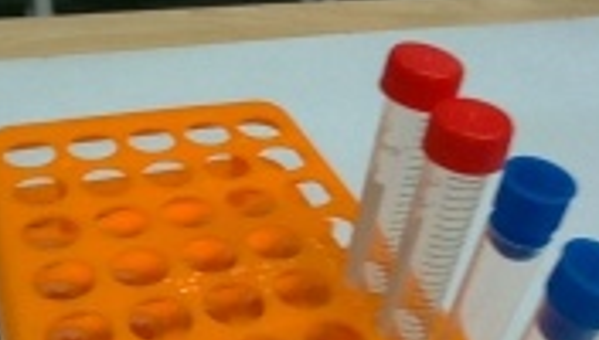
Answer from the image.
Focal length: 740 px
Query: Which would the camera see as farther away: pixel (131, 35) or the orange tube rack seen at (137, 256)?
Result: pixel (131, 35)
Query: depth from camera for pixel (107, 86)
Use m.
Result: about 0.404 metres
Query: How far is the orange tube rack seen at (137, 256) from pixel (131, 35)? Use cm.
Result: about 29.6 centimetres
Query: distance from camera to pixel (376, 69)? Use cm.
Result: about 46.6 centimetres
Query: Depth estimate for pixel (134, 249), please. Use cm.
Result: about 23.2 centimetres
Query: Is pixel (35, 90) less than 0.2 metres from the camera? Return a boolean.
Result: false
